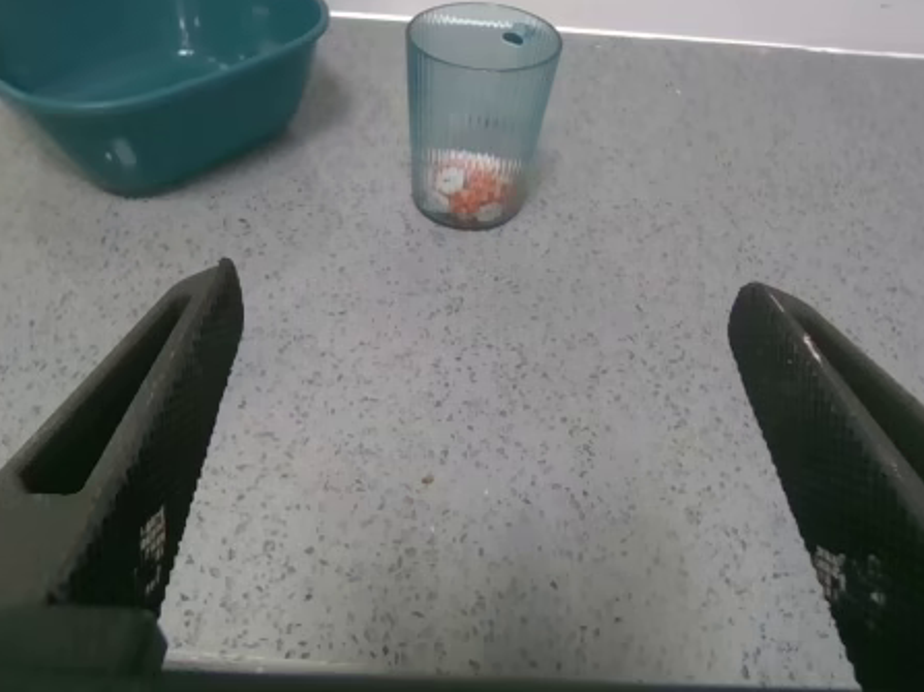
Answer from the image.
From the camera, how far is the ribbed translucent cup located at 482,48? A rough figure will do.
40 centimetres
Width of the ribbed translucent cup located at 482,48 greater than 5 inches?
no
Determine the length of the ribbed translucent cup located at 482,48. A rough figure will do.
13 centimetres
